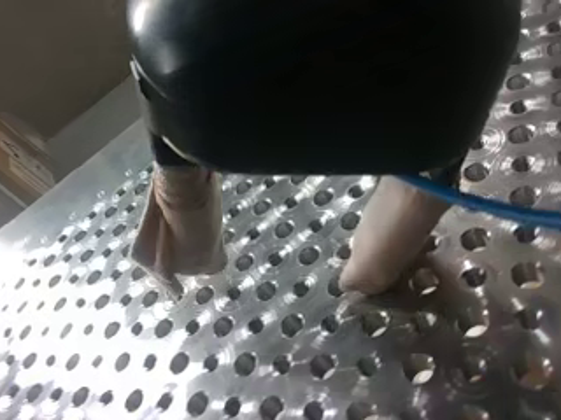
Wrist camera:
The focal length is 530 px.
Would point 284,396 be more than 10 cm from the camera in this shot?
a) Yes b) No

a

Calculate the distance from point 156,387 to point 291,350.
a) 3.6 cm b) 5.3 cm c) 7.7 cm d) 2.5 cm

b

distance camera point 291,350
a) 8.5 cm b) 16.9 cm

b

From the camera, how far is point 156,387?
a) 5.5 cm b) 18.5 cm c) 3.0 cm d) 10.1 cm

b

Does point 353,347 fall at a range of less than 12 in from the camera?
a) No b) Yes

b

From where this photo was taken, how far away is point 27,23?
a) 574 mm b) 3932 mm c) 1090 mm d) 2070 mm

d

